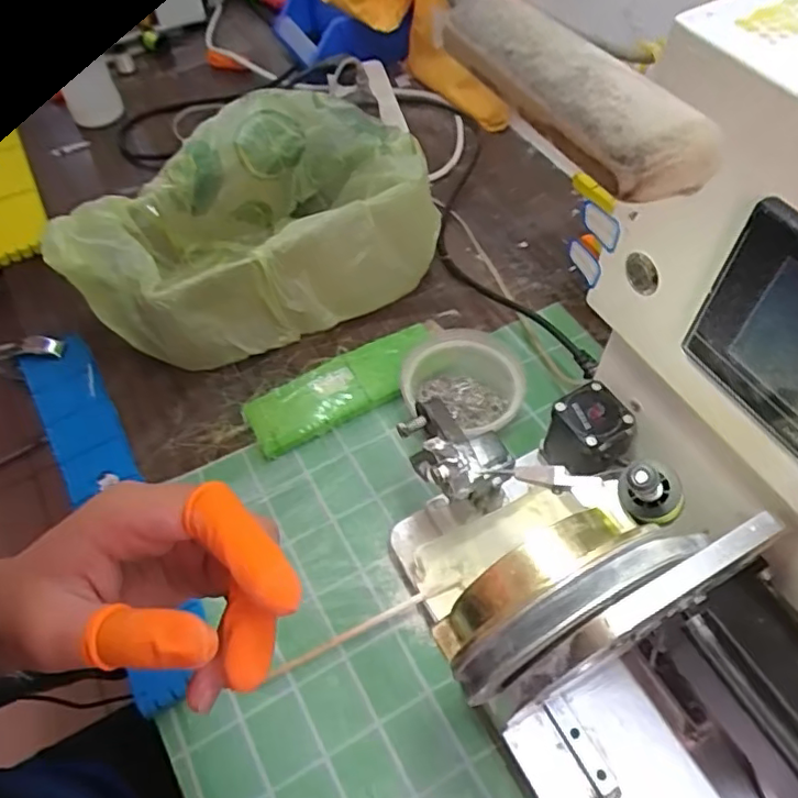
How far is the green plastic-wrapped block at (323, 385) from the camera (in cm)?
55.9
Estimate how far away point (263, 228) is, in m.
0.54
